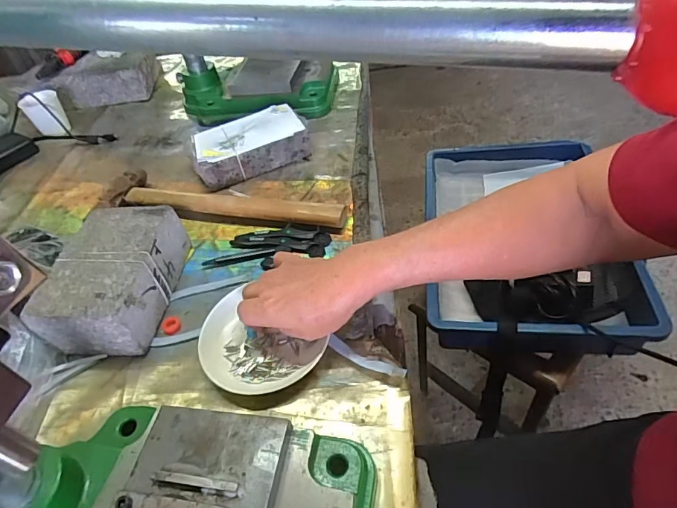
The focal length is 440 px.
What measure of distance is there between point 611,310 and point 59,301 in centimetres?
62.8

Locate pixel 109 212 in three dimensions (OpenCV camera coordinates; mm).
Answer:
(-248, -45, 482)

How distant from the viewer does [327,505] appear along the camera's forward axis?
0.911ft

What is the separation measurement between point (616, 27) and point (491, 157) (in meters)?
0.776

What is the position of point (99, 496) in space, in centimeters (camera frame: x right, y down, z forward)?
(-16.3, 16.6, 30.3)

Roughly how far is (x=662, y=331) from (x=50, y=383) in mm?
659

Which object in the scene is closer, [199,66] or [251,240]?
[251,240]

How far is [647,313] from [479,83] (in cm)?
135.9

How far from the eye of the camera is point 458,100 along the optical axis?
1.596 m

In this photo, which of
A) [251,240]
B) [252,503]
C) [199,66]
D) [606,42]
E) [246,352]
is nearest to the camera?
[606,42]

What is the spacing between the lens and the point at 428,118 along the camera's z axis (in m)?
1.584

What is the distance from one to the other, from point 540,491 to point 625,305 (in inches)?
12.14

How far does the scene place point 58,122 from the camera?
71.5 centimetres

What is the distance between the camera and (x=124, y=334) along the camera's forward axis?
394mm

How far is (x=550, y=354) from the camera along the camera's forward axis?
1.970 ft

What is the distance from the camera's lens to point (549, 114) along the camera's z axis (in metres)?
1.457

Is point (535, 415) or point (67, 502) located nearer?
point (67, 502)

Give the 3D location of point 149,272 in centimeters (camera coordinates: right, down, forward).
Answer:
(-18.2, 1.7, 42.6)

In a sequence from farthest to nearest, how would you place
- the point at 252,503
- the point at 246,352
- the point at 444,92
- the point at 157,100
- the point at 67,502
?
the point at 444,92 → the point at 157,100 → the point at 246,352 → the point at 67,502 → the point at 252,503

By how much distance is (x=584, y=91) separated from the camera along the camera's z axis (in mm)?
1479

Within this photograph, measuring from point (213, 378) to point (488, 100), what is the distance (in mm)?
1503

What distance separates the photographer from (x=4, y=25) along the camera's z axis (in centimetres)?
13.2

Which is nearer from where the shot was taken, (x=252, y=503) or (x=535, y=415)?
(x=252, y=503)
